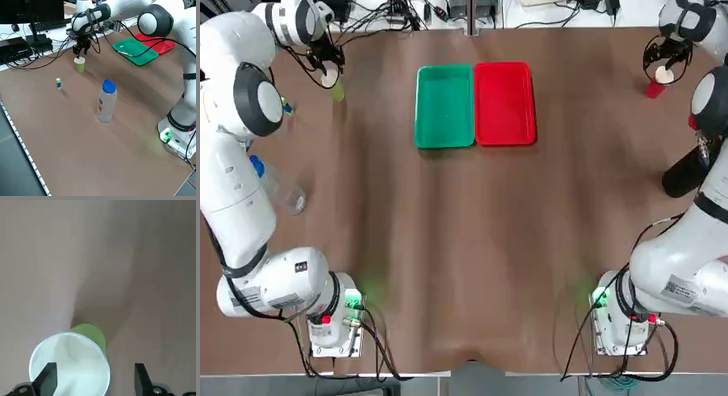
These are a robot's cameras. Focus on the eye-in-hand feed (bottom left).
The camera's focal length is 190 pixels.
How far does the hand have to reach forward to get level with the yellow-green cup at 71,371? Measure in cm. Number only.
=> 6
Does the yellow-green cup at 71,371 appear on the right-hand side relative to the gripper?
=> no
